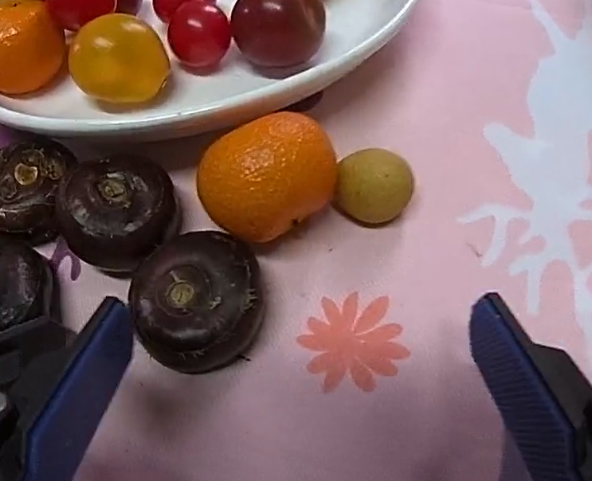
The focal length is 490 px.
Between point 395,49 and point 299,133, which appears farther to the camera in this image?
point 395,49

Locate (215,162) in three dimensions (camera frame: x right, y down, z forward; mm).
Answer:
(-24, -23, 144)

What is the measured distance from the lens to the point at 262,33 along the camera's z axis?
18.0 cm

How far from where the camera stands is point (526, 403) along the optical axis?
0.285 feet

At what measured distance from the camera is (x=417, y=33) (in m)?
0.22

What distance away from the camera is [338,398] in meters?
0.14

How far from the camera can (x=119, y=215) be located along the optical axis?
0.485 ft

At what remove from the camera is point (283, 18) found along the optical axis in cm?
17.6

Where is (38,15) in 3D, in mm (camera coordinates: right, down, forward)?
(-115, -95, 178)

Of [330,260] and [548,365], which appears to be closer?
[548,365]

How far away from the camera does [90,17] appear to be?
0.18m

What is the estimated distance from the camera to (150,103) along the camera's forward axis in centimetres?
19.3

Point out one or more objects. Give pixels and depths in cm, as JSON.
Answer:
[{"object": "loose orange", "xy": [266, 175], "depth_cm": 14.1}]

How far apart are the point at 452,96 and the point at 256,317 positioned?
130mm

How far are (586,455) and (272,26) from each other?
174mm

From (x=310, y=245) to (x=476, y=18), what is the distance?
0.530 ft

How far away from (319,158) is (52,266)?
104mm

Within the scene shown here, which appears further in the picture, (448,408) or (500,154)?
(500,154)
